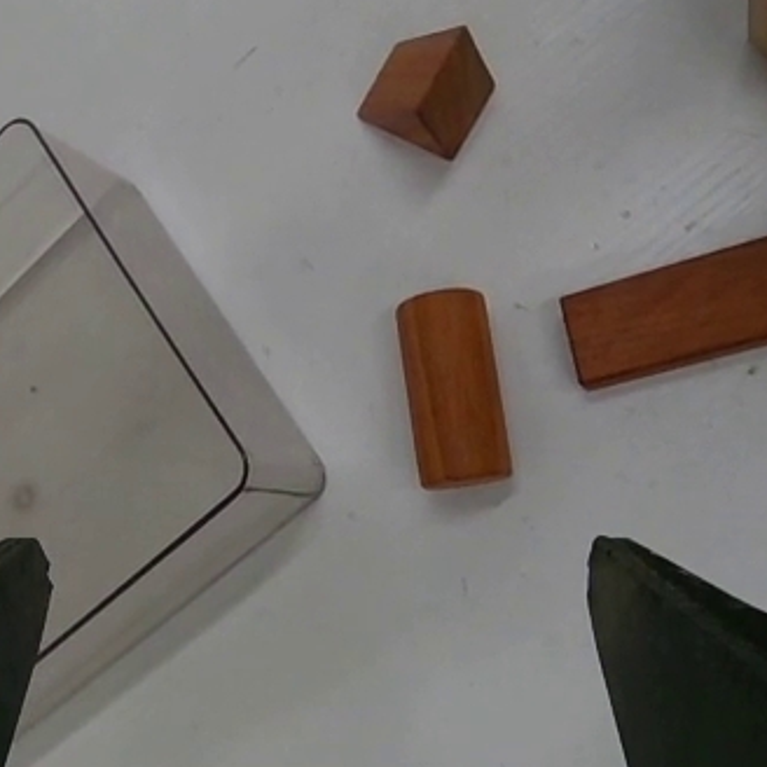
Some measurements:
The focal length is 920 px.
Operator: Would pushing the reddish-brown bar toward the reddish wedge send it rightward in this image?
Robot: no
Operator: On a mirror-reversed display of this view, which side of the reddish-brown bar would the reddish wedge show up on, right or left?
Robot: right
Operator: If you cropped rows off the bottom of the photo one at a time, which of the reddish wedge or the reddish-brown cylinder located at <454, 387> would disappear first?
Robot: the reddish-brown cylinder
